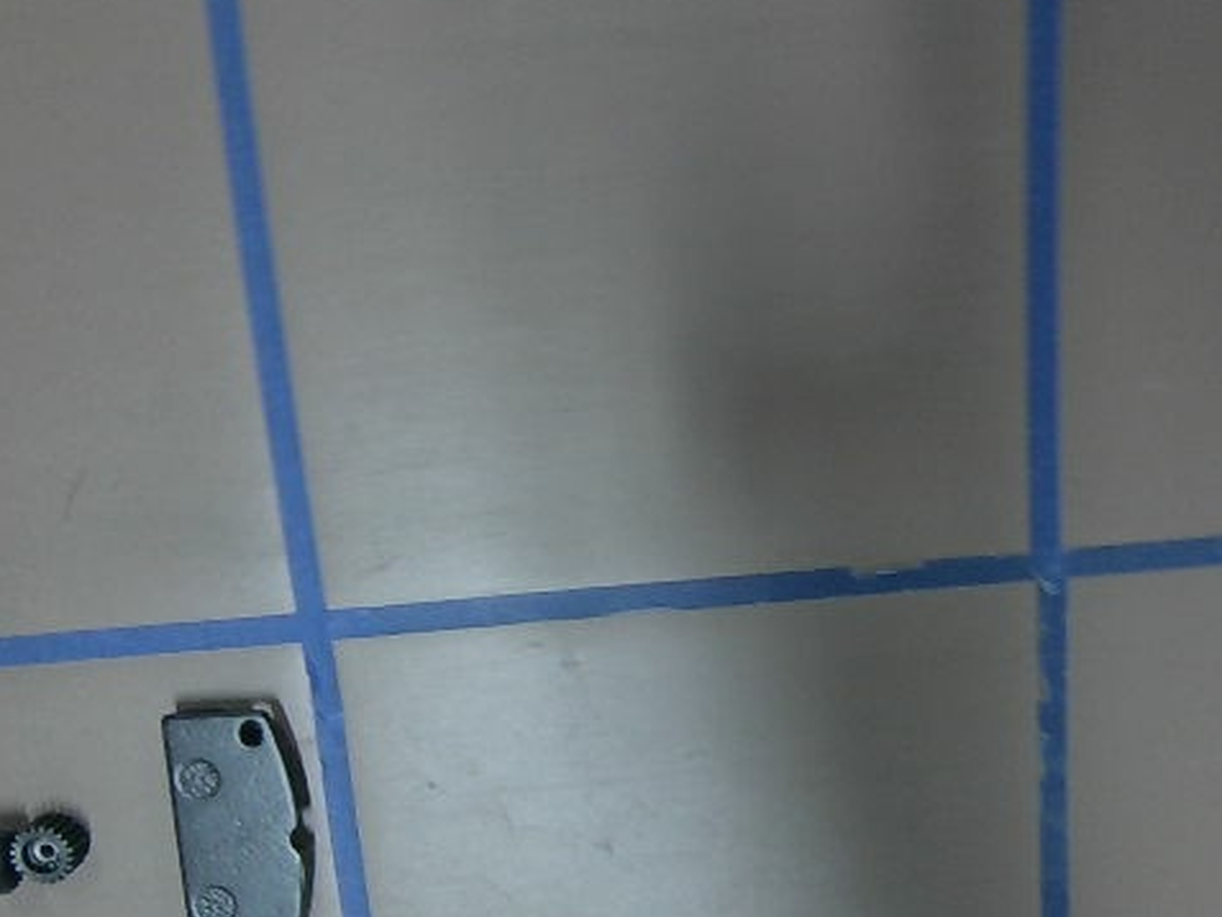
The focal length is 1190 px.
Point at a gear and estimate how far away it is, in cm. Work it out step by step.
Location: (47, 851)
Edge pixels: (35, 820), (64, 877)
Apparent size = √((64 - 35)² + (877 - 820)²) = 64 px
Real size ≈ 2.2 cm
Distance from the camera = focal length · real size / apparent size = 1190 · 2.2 / 64 = 40.9 cm
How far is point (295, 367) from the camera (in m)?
0.373
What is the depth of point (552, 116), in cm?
35.8
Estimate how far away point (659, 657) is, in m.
0.394
